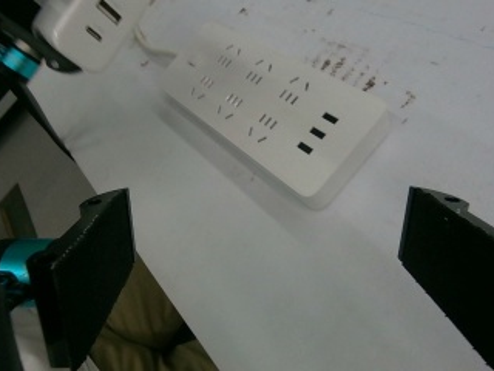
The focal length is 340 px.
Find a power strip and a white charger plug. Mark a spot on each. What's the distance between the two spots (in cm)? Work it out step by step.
Power strip: pixel (307, 125), depth: about 24.6 cm
White charger plug: pixel (85, 27), depth: about 15.1 cm
Offset in the image plane: about 12.5 cm
Depth offset = 24.6 - 15.1 = 9.5 cm
Straight-line distance = sqrt(offset in the image plane^2 + depth offset^2) = sqrt(12.5^2 + 9.5^2) = 15.7 cm
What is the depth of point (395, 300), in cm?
20.7
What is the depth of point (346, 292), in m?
0.221
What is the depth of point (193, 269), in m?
0.279
